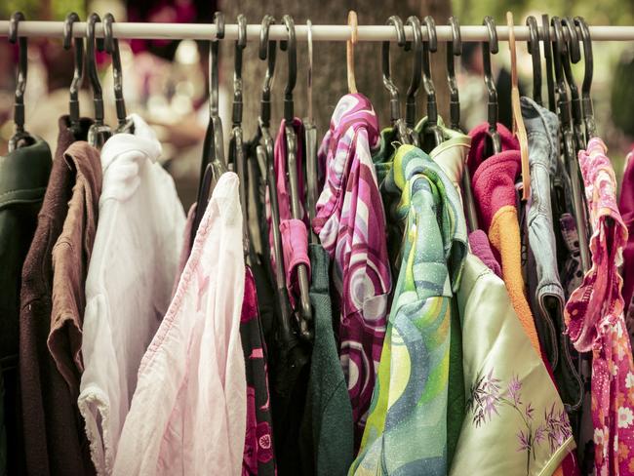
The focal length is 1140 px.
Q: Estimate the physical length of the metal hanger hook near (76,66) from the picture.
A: 0.092m.
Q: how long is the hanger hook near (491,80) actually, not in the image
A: 0.110m.
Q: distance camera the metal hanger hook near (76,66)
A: 0.932m.
